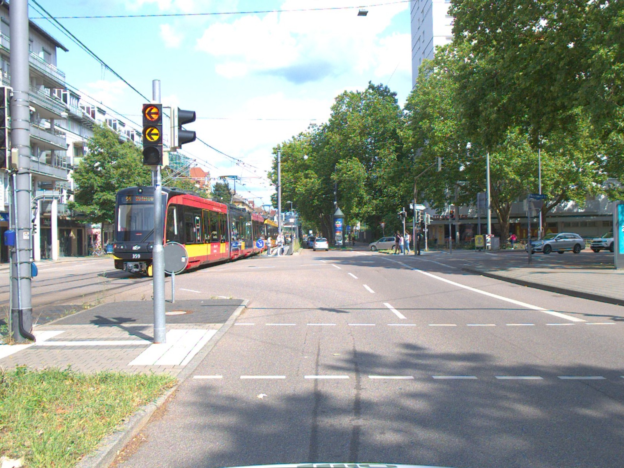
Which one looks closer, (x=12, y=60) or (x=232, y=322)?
(x=12, y=60)

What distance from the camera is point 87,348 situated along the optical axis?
28.0 feet

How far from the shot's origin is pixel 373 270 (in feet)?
91.4

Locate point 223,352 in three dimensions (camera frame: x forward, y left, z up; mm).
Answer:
(8160, 1143, -1465)

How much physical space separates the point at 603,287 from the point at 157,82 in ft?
42.4

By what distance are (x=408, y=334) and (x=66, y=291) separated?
490 inches

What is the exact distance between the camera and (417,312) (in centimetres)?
1262

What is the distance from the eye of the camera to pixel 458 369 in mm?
7231

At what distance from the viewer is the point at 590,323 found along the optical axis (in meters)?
10.8

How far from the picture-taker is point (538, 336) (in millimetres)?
9461

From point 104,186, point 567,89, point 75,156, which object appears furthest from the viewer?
point 75,156

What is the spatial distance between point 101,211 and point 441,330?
6108 cm

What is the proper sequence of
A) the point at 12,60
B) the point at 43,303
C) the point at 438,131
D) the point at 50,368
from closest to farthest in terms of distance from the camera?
1. the point at 50,368
2. the point at 12,60
3. the point at 43,303
4. the point at 438,131

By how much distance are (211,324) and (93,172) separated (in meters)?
62.0

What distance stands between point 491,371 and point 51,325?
7411 mm

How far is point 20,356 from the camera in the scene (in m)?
7.87

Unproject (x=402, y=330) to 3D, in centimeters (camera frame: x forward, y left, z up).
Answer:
(1005, -144, -146)

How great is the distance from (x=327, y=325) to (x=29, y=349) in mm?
4561

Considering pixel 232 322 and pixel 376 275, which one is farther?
pixel 376 275

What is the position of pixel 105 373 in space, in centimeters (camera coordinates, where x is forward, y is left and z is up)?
(648, 212, -137)

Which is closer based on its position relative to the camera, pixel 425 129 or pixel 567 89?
pixel 567 89

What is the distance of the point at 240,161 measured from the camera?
4924cm

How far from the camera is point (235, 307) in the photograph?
12705 mm
